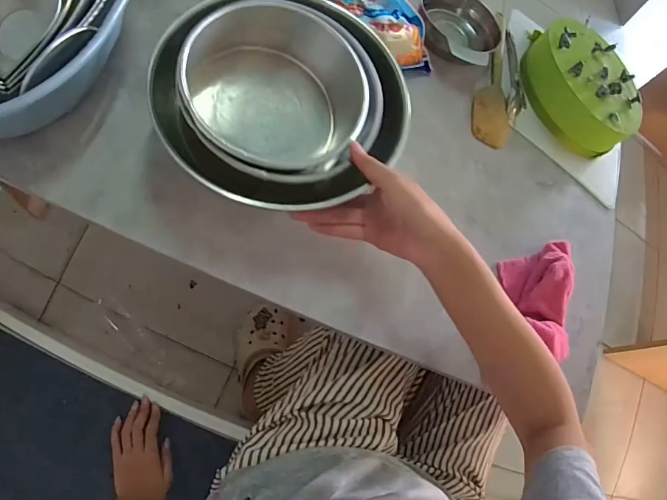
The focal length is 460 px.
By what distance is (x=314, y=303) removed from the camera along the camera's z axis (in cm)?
44.4

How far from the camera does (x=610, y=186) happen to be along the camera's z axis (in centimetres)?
61.0

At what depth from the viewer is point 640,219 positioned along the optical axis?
141.8cm

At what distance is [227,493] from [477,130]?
52.4cm

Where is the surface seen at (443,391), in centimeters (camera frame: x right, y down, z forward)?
(15.2, 18.6, 57.6)

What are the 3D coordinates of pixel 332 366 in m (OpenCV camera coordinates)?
(0.002, 0.142, 0.544)

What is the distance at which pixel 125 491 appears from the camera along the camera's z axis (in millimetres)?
483

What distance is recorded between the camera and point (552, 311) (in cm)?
46.8

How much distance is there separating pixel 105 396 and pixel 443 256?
0.47 meters

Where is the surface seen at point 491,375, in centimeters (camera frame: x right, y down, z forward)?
(14.5, 11.0, 37.9)

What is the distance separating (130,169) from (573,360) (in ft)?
1.93

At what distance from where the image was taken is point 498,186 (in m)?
0.55

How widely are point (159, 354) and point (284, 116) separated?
0.55 metres

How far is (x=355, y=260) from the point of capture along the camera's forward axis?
0.48 metres

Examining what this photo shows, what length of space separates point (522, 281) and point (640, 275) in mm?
1140

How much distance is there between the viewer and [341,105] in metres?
0.46

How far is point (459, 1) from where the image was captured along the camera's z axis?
0.56 m
